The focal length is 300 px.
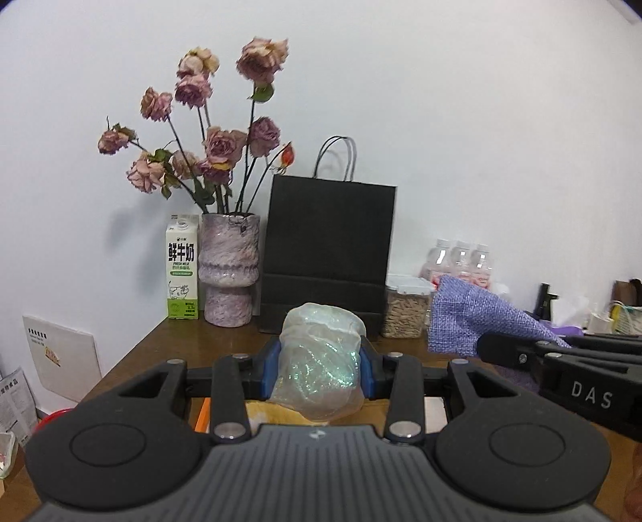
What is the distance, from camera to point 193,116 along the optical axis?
2.066 ft

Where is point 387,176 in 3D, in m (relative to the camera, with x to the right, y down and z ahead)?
(0.162, -0.218, 0.678)

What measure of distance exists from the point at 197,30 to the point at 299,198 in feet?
1.916

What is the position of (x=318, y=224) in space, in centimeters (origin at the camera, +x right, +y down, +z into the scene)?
(-0.2, -8.8, 59.3)

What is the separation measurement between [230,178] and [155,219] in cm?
30.9

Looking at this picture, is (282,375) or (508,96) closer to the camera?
(282,375)

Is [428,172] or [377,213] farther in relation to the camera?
[428,172]

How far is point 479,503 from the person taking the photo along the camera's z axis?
3.5 cm

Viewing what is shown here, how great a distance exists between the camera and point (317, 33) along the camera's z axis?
23.29 inches

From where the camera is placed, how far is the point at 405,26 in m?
0.587

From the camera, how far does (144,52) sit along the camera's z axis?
22.63 inches

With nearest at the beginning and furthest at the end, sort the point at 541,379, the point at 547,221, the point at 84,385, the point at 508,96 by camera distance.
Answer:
the point at 541,379, the point at 508,96, the point at 547,221, the point at 84,385

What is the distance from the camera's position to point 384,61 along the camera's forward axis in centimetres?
61.3

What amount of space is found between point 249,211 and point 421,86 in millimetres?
537

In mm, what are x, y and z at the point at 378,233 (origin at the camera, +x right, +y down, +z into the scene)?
(118, -70, 590)

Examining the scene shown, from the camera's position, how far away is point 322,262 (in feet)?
1.983

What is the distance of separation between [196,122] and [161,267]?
0.378 meters

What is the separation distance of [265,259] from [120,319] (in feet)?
1.697

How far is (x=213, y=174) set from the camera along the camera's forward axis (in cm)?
47.7

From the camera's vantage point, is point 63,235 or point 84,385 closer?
point 63,235

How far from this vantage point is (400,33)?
592 mm

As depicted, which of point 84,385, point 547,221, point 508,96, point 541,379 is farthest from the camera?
point 84,385

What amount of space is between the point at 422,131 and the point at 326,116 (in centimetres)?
24.0
